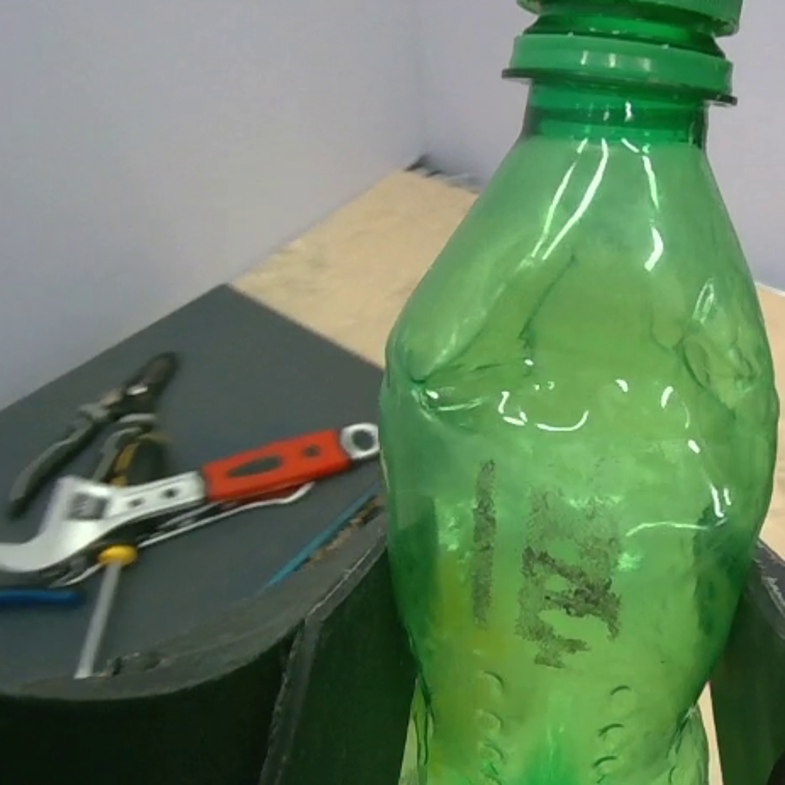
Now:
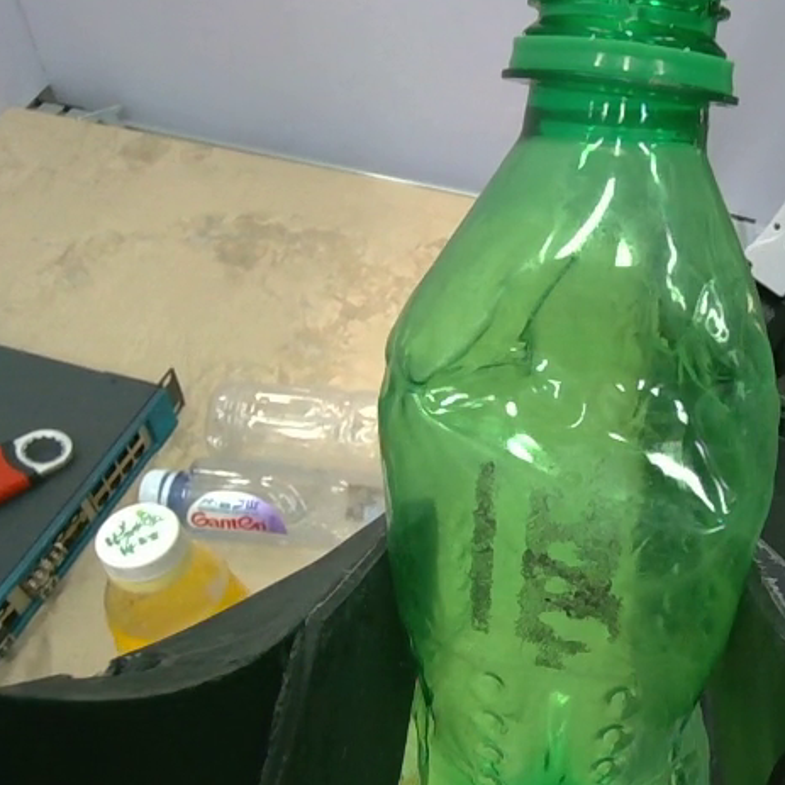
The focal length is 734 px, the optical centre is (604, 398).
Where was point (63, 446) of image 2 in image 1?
[374, 440]
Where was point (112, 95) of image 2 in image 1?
[469, 166]
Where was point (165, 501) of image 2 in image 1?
hidden
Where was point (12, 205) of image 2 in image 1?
[380, 244]
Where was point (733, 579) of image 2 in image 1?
on the gripper
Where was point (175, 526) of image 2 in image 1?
hidden
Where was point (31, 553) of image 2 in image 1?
[336, 522]
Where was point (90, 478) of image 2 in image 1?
hidden
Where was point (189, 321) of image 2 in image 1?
hidden
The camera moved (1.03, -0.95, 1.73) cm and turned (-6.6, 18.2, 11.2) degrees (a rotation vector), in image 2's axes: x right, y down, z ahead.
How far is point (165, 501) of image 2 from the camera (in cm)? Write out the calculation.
Same point in image 1: hidden, so can't triangulate
Depth ≈ 48.6 cm
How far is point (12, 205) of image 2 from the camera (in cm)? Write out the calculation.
Same point in image 1: (380, 244)
Lens distortion: too large to triangulate
Depth ≈ 68.2 cm
